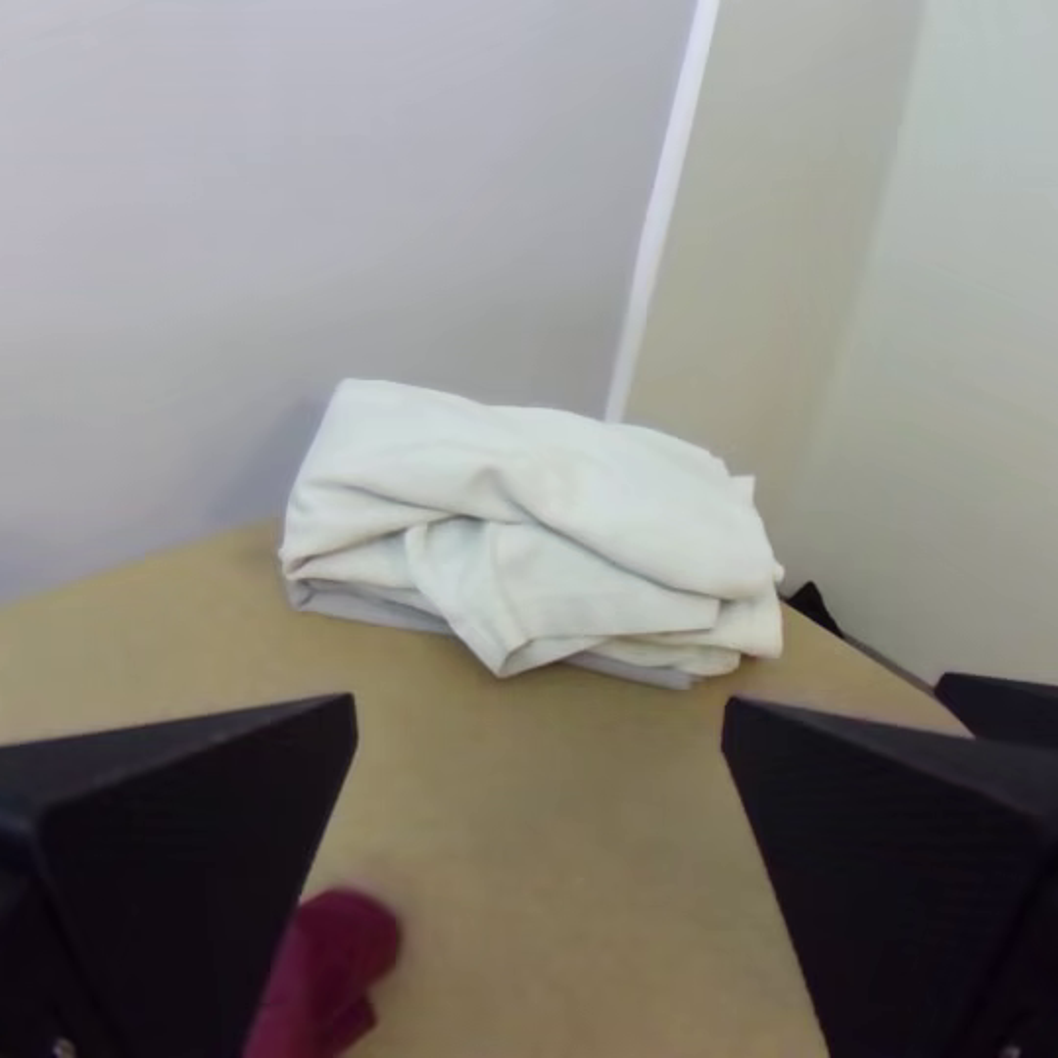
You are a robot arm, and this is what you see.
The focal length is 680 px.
If the pink garment at (339, 953) were pushed a little toward the left edge of the frame, would it get farther from the centre? Yes
Suppose two copies of the pink garment at (339, 953) slid sideways at the same speed in opposite directions. Which way, right or left, is the one that exits the photo first going? Left
